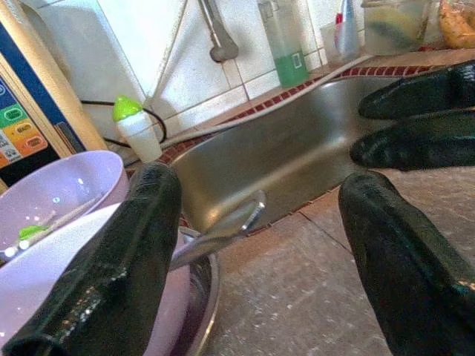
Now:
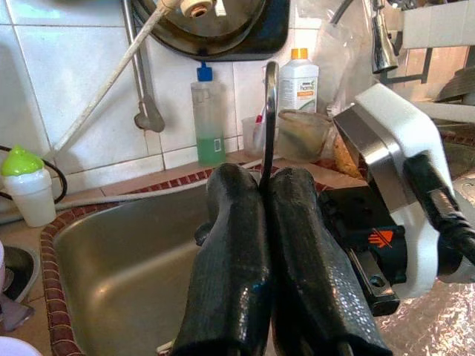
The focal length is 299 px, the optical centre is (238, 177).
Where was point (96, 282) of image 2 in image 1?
[207, 209]
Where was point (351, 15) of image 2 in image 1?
out of view
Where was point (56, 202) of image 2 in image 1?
[159, 143]
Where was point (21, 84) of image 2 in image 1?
[110, 43]
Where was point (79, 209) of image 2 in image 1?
[180, 145]
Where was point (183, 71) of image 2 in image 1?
out of view
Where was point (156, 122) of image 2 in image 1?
[230, 47]
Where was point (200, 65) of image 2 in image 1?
out of view
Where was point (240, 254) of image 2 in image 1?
on the gripper
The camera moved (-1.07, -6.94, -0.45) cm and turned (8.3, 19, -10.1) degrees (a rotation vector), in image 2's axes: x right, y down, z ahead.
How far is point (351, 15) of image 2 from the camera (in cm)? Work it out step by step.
Match in image 1: out of view, so can't triangulate
Estimated depth: about 71.9 cm
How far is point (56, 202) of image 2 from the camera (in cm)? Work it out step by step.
Match in image 1: (159, 143)
Lens distortion: small
With the camera's turn undone = (159, 143) rotated by (-8.3, -19, 10.1) degrees = (45, 160)
Parallax in y = 160 - 202 = -42 px
Pixels from centre = 160 - 177 = -17 px
Depth = (focal length * move down - pixels from centre * move ahead) / parallax = (299 * (-6.94) - (-17) * (-0.45)) / (-42) = (-2075.06 - 7.65) / (-42) = -2082.71 / (-42) = 49.6 cm
